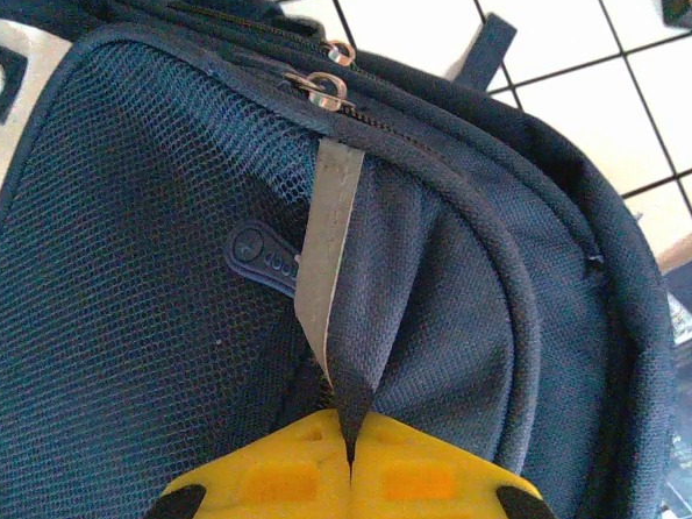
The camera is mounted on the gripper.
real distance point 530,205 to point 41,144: 13 centimeters.
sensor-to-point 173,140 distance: 11 centimeters.
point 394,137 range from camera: 9 centimeters.
